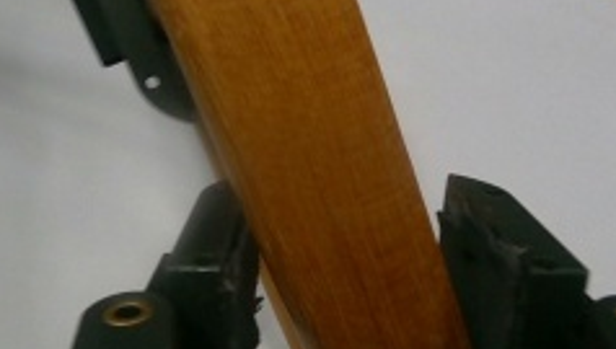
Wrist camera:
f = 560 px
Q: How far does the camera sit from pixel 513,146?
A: About 0.328 m.
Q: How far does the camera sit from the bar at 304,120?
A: About 0.076 m.
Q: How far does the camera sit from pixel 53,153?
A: About 0.293 m.
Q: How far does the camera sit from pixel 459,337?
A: About 0.083 m.
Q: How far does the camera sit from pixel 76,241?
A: About 0.259 m.
